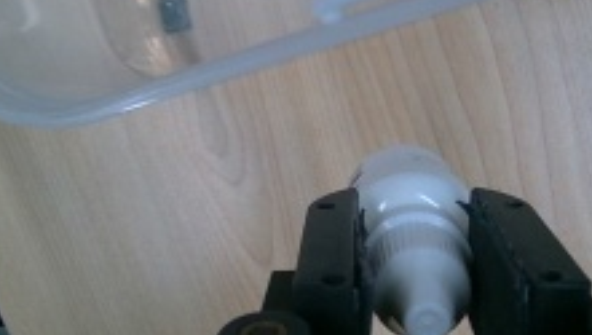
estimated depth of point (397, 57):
23cm
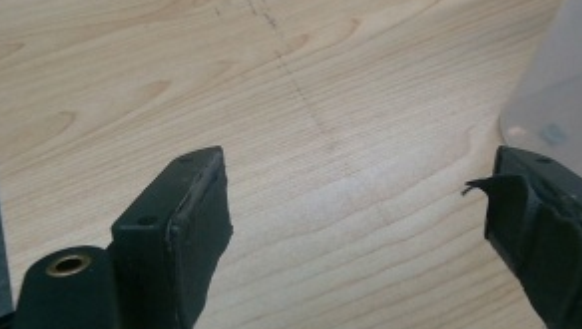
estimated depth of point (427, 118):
22cm
